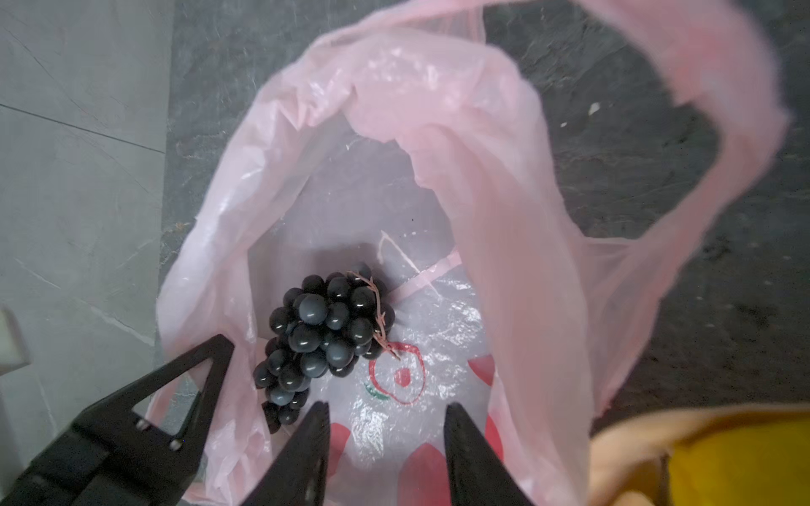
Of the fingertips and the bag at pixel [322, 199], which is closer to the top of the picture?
the bag at pixel [322, 199]
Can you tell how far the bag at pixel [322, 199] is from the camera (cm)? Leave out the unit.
26.1
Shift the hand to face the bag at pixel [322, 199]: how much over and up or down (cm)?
left 5.7, up 1.2
